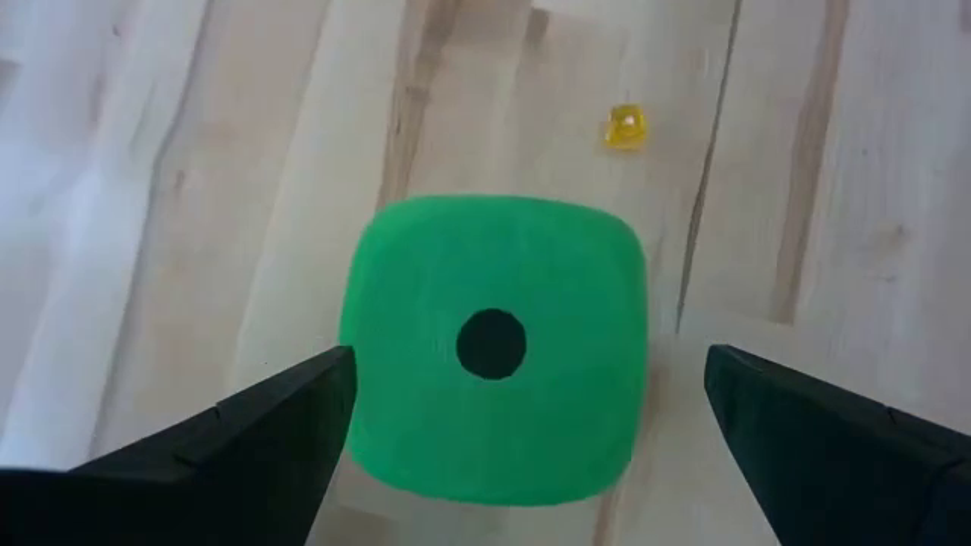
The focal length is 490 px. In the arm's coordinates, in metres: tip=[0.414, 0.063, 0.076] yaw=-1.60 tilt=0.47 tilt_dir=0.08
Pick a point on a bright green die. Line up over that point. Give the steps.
Bright green die: pixel (493, 320)
Going straight down, the gripper lands at: (533, 360)
Gap right in the picture ≈ -0.010 m
Gap up in the picture ≈ 0.010 m
Picture right, in the arm's axes = (cos(yaw), sin(yaw)) = (cos(-1.60), sin(-1.60)) = (-0.029, -1.000)
Picture up, in the arm's axes = (-sin(yaw), cos(yaw)) = (1.000, -0.029)
Move = gap right · picture right + gap up · picture up = -0.010 · (-0.029, -1.000) + 0.010 · (1.000, -0.029) = (0.010, 0.010) m
New position = tip + move = (0.414, 0.063) + (0.010, 0.010) = (0.424, 0.073) m
Distance to move = √(0.010² + 0.010²) = 0.014 m
Already lined up (within 0.02 m)? 0.014 < 0.02, so yes
